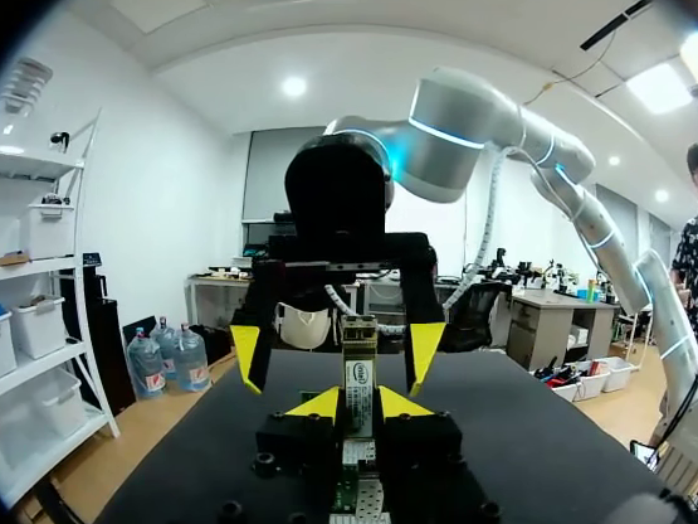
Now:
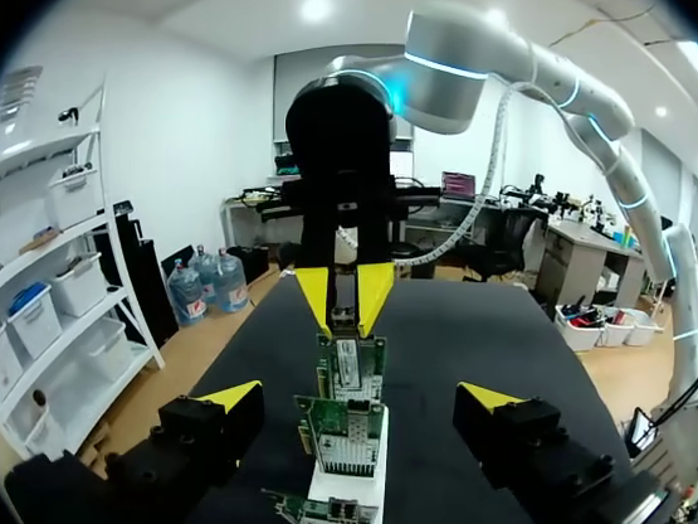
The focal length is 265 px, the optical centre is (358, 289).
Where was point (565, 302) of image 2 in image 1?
[537, 367]
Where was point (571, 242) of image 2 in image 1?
[538, 307]
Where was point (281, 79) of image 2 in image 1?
[254, 159]
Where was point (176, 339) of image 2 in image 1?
[133, 410]
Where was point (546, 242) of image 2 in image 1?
[512, 313]
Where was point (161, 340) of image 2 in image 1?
[117, 408]
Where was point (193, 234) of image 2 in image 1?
[155, 307]
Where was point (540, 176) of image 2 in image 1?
[501, 250]
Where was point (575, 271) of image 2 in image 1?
[544, 335]
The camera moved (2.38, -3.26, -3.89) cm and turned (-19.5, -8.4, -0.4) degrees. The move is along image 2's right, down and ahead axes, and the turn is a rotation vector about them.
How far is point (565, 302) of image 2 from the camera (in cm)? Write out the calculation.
Same point in image 1: (537, 367)
Lens distortion: too large to triangulate
Depth by eye ≈ 153.3 cm
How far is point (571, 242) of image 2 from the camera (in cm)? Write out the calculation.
Same point in image 1: (538, 307)
Lens distortion: too large to triangulate
Depth by eye ≈ 138.4 cm
